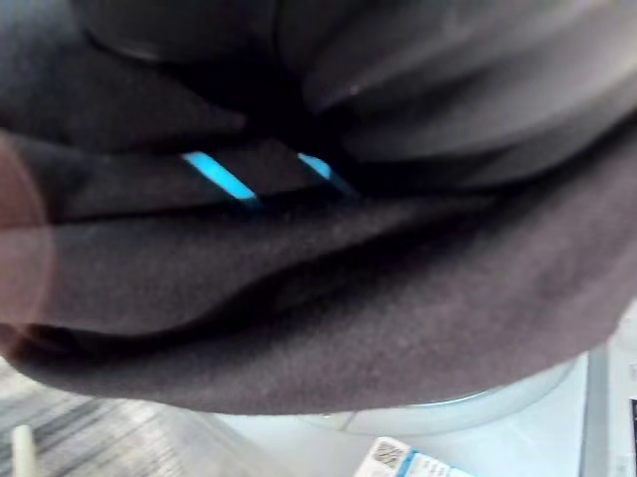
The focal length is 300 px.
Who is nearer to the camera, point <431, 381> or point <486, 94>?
point <486, 94>
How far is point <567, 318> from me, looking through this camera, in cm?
7.1
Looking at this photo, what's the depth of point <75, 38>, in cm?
6.4
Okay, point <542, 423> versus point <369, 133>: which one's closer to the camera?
point <369, 133>
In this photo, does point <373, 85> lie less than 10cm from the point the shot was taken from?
Yes
